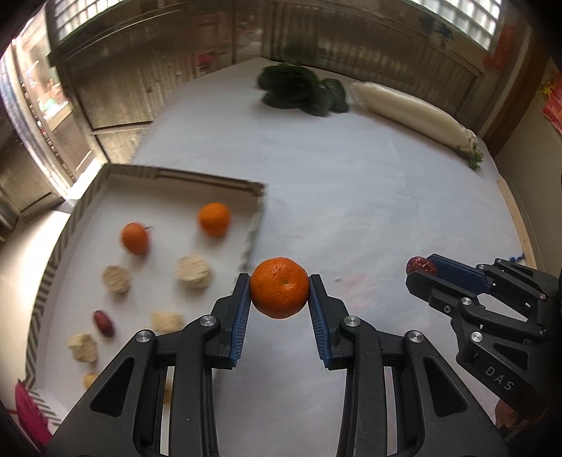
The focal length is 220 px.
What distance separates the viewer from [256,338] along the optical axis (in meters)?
0.16

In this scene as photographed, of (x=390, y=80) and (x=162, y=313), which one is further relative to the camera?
(x=390, y=80)

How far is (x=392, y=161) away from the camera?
28.7cm

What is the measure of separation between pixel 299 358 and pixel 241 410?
0.07 m

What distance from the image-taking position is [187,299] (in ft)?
0.57

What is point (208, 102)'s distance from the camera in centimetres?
33.9

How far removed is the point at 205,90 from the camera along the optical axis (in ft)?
1.20

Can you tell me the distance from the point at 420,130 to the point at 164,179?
46.1 centimetres

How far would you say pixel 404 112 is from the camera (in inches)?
12.54

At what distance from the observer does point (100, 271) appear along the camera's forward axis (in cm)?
17.3

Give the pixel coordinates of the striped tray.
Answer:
(253,229)

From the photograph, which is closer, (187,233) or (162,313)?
(162,313)

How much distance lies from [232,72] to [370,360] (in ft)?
1.83

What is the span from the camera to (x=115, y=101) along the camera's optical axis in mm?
537

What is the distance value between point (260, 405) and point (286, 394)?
0.02 metres

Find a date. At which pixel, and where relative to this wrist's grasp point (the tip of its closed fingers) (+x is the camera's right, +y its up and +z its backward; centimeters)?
[417, 265], offset (9.8, 1.0, 0.2)

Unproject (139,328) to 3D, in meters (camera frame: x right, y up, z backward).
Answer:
(-0.127, -0.090, -0.153)

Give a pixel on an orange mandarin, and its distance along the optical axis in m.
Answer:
(279, 288), 0.105 m

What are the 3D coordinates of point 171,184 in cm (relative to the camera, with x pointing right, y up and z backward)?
(-12.0, 5.1, -21.9)

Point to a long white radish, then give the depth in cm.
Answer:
(411, 114), 31.7 cm

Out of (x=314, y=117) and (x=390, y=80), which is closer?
(x=314, y=117)
